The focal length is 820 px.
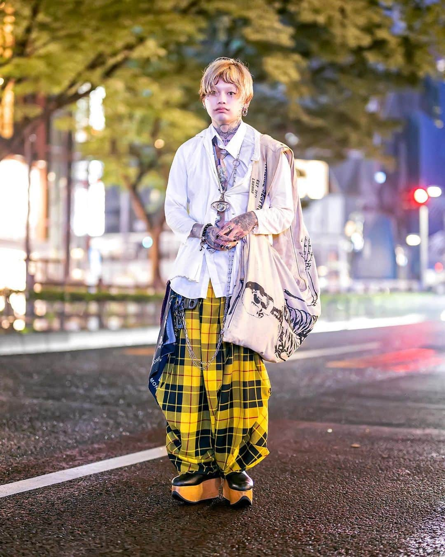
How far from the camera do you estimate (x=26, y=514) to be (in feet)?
11.6

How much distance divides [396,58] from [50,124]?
21.7 m

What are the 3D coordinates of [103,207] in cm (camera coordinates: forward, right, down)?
(7306, -1060, -630)

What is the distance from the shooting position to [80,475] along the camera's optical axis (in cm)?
442

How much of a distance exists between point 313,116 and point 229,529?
20270 millimetres

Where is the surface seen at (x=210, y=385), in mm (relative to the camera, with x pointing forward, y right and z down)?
(3645, -54, 474)

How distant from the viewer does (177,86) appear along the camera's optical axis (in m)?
19.6

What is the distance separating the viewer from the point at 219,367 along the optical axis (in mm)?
3672

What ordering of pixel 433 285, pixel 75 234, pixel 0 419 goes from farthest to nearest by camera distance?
pixel 75 234 > pixel 433 285 > pixel 0 419

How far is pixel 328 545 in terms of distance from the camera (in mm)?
3168

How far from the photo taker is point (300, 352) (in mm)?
13453

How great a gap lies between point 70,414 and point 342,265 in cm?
5052

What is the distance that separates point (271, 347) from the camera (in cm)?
366

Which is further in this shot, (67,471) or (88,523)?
(67,471)

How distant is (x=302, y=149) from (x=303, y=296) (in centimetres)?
2054

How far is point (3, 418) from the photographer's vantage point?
6.39m

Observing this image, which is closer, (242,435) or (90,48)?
(242,435)

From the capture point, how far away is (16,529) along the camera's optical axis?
3.31 metres

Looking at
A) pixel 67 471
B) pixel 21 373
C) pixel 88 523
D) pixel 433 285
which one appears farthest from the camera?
pixel 433 285

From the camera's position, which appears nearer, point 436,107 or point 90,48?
point 90,48

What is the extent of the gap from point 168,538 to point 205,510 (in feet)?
1.51

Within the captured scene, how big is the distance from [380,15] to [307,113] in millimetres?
5672

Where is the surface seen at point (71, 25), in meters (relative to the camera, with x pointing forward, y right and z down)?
(13.85, -2.56, -4.27)
